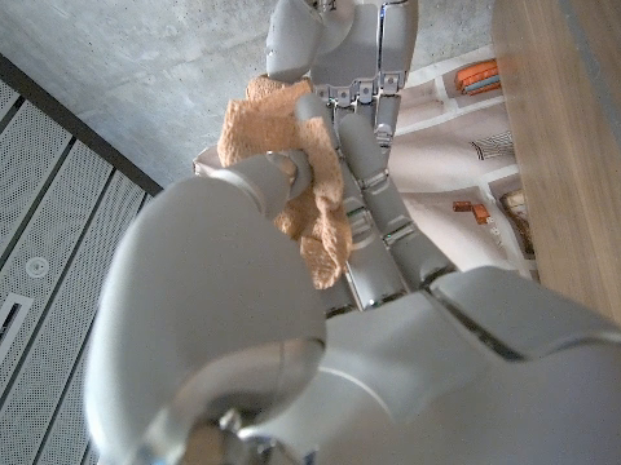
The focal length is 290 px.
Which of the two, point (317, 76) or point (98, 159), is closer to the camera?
point (317, 76)

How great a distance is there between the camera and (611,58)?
1.024 feet

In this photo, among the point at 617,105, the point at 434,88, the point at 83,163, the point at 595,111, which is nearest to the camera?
the point at 617,105

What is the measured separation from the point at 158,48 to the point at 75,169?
0.67 metres

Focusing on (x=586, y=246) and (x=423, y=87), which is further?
(x=423, y=87)

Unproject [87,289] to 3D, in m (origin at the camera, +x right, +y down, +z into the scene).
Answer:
(-0.980, 0.232, 1.201)

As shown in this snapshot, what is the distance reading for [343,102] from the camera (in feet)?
0.91

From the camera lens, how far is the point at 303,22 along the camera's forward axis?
0.716 ft

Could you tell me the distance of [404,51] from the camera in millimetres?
235

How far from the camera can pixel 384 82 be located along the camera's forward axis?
25.5cm

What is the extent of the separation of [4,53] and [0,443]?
1.27m

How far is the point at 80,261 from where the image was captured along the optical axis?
3.889 ft

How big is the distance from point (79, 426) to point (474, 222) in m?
1.60

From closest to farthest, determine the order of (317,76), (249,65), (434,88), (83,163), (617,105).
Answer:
(317,76) → (617,105) → (434,88) → (249,65) → (83,163)

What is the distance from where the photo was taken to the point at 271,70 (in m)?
0.23

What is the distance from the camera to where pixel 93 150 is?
1263 mm

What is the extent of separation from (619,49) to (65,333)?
5.352 ft

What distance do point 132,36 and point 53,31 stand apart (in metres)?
0.28

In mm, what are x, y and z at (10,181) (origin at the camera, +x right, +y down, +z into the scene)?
(-1094, -171, 991)

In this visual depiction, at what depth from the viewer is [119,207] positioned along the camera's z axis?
135.7cm

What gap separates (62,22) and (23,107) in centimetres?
39.6

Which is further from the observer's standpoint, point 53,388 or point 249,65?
point 53,388

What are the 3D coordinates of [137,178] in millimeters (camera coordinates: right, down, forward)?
(-904, -257, 1457)
